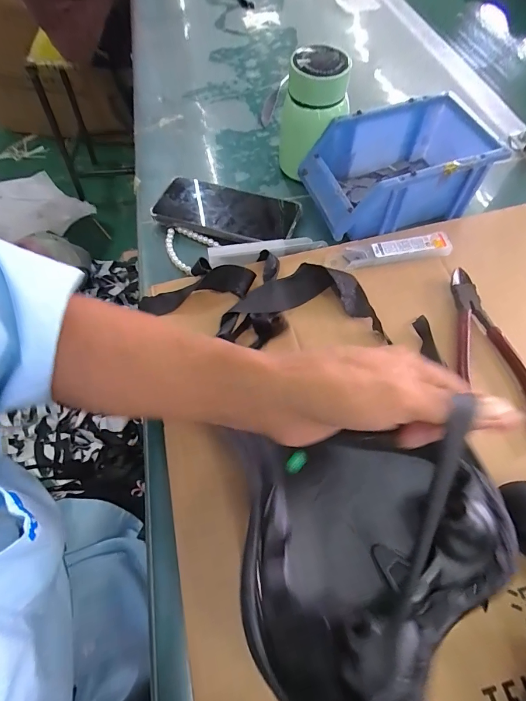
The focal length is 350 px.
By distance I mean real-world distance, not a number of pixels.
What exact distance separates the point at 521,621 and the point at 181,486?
0.809ft

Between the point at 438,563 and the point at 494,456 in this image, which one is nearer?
the point at 438,563

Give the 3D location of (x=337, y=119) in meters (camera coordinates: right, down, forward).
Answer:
(0.082, -0.254, 0.386)

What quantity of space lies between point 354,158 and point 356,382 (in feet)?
1.199

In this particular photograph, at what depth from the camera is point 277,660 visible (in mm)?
167

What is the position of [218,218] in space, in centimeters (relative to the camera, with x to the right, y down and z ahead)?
(-5.0, -15.1, 40.0)

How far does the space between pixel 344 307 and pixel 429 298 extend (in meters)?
0.084

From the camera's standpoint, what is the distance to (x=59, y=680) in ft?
0.726

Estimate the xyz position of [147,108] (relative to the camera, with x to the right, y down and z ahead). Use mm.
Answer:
(-191, -400, 580)

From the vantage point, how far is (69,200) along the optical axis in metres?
1.438

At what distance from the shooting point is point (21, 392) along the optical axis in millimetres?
216

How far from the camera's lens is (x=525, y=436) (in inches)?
10.87

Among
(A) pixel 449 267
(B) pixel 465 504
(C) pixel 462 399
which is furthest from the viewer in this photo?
(A) pixel 449 267

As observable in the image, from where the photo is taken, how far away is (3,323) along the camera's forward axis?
0.196 meters

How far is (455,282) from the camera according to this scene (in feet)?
1.115

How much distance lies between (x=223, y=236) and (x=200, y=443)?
0.229 meters

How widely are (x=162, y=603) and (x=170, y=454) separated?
0.111 metres

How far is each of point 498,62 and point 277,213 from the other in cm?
55.5

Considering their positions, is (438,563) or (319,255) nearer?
(438,563)

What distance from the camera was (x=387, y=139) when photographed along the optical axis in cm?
41.8

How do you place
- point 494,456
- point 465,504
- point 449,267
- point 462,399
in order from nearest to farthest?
point 462,399 < point 465,504 < point 494,456 < point 449,267

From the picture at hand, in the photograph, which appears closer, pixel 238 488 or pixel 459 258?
pixel 238 488

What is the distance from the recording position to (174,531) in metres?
0.278
